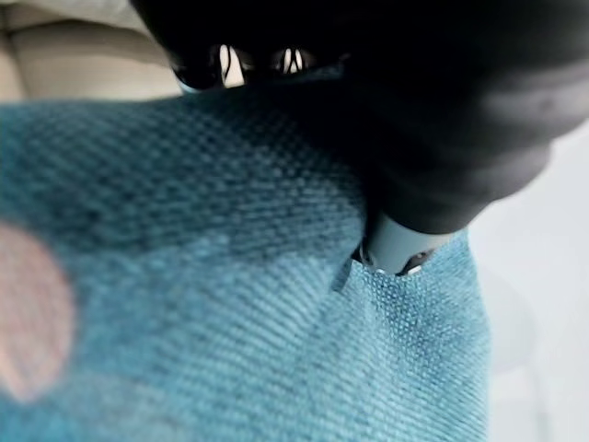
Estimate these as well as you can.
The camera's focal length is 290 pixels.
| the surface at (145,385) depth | 57 millimetres. |
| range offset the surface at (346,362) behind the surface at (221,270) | 31 millimetres. |
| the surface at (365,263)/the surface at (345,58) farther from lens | The surface at (365,263). |
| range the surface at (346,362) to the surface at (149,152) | 82 millimetres. |
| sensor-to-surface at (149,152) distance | 59 millimetres. |
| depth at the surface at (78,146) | 55 millimetres. |
